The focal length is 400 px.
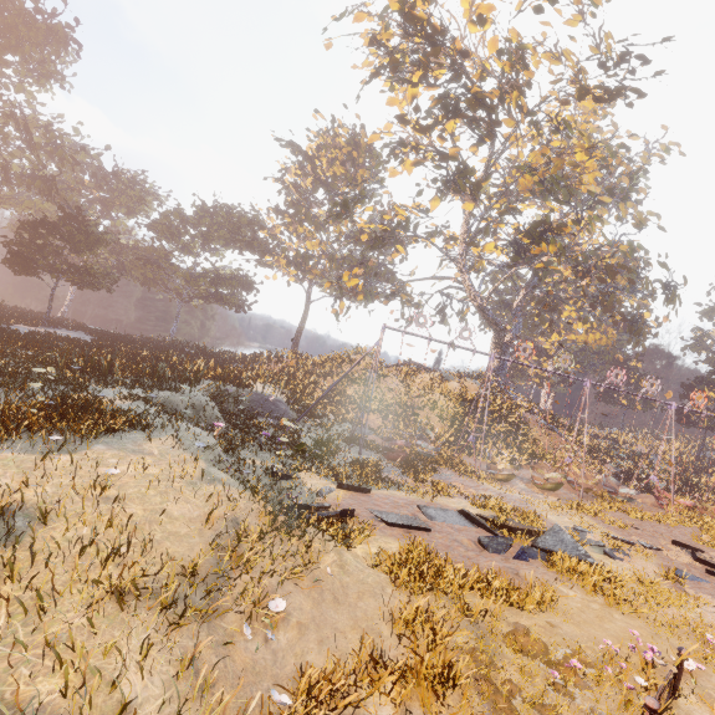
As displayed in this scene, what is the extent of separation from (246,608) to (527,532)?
9.73 meters

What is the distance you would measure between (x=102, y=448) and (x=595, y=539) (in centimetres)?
1526

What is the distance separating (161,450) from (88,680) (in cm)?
593

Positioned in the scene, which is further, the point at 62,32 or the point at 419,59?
the point at 62,32

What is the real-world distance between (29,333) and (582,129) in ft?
121

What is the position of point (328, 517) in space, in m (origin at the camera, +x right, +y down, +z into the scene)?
(-0.67, 3.87, 9.52)

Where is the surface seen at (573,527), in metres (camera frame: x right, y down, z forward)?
(7.97, 6.27, 14.26)

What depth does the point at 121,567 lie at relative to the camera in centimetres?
539

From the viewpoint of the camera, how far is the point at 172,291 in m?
52.3

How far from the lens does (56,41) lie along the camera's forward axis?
36432 mm

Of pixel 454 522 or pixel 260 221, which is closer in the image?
pixel 454 522

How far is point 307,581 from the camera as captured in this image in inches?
263

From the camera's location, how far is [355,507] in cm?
1145

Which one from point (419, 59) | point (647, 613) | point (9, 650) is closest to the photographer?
point (9, 650)

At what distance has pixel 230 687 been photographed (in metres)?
4.44

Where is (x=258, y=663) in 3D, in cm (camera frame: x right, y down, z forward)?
(-126, 392, 506)

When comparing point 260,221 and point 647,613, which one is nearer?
point 647,613

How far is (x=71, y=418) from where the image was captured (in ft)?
29.8

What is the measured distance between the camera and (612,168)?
37.5m

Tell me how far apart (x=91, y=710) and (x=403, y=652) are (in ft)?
12.4

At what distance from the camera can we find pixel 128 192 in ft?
164

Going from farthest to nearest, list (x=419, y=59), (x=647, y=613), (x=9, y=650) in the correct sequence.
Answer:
1. (x=419, y=59)
2. (x=647, y=613)
3. (x=9, y=650)

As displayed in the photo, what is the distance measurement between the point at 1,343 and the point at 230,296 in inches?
1324
